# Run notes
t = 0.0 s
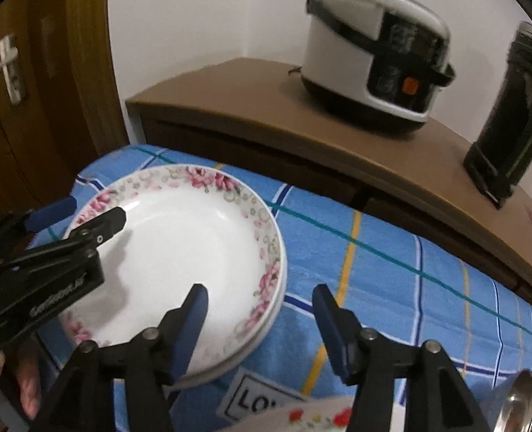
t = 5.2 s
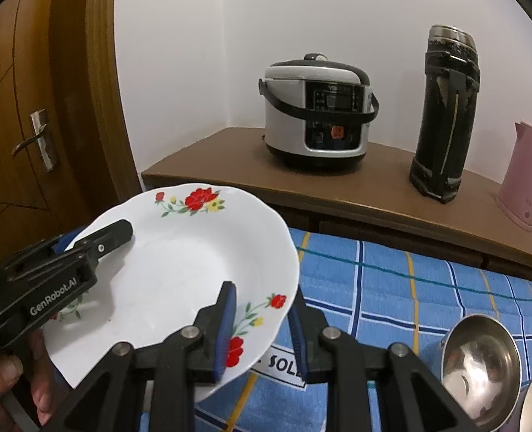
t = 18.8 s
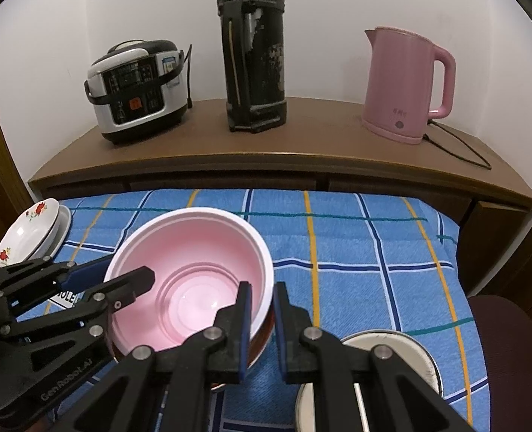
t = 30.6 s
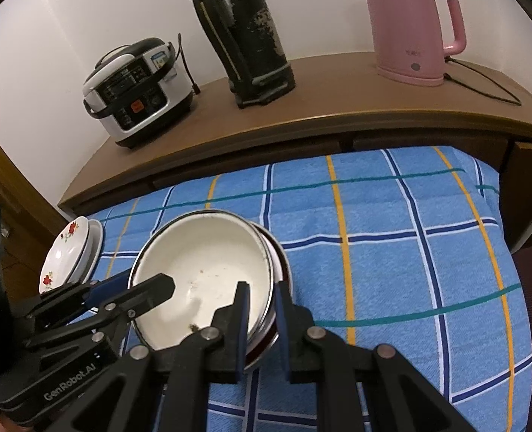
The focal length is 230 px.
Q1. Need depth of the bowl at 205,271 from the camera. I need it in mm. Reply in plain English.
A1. It's 175 mm away.

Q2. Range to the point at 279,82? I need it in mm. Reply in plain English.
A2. Approximately 338 mm.

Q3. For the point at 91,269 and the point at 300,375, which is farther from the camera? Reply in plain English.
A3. The point at 91,269 sits farther back.

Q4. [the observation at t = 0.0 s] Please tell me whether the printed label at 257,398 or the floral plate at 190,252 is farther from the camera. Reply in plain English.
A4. The floral plate sits farther back.

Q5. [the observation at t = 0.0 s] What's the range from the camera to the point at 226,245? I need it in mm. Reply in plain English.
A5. Maybe 187 mm.

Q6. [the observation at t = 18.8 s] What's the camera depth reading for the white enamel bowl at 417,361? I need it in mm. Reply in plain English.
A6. 112 mm.

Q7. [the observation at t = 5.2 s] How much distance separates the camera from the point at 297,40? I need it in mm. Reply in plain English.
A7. The depth is 525 mm.

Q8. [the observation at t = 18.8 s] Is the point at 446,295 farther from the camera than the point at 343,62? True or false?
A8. False.

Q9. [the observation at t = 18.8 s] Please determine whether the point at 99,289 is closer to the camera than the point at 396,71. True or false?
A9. True.

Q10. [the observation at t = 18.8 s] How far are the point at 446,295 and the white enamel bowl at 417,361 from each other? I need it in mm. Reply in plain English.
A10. Around 124 mm.

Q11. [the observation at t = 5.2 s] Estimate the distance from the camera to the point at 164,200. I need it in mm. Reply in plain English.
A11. Its depth is about 185 mm.

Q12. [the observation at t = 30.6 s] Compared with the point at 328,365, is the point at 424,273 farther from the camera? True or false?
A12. True.

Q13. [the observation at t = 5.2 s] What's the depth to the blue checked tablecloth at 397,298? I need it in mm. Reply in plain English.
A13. Depth: 233 mm.

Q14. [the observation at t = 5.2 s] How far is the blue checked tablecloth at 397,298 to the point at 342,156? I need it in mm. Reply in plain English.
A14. 246 mm or so.

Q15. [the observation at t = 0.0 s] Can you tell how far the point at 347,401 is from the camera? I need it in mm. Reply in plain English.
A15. It's roughly 95 mm from the lens.

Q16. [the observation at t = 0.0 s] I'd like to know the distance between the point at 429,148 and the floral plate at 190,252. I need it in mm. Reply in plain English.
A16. About 359 mm apart.

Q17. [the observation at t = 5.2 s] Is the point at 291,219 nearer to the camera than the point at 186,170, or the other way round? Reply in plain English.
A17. The point at 291,219 is the nearer one.

